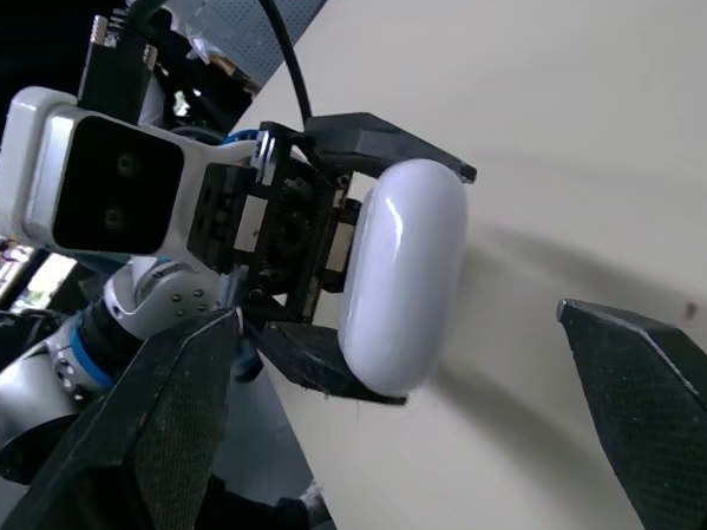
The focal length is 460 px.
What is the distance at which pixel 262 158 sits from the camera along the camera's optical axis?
0.514ft

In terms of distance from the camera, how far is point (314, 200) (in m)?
0.172

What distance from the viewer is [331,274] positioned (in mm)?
176

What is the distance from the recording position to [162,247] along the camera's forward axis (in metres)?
0.169

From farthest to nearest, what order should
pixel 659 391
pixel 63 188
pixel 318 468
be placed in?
pixel 318 468
pixel 63 188
pixel 659 391

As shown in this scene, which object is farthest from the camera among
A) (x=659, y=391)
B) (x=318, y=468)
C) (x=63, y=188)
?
(x=318, y=468)

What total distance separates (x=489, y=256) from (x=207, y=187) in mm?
135

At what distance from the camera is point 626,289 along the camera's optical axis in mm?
172

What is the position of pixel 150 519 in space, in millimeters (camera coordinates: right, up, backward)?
(-27, -34, -62)

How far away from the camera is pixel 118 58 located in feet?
0.521

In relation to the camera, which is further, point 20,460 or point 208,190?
point 20,460

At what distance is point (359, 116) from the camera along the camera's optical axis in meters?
0.138

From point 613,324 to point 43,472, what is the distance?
90 millimetres

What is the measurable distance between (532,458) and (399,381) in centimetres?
9.9

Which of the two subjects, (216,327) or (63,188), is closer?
(216,327)

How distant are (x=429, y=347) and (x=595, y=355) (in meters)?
0.032

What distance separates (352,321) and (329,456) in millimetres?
170

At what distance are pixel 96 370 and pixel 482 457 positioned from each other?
244 mm

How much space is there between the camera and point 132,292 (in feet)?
0.958

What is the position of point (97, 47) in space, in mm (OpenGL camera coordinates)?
(-84, 72, -155)

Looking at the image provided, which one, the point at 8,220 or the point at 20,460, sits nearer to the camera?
the point at 8,220

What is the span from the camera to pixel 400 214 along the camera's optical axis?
0.092m

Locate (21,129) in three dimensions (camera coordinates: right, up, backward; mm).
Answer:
(-96, 39, -136)
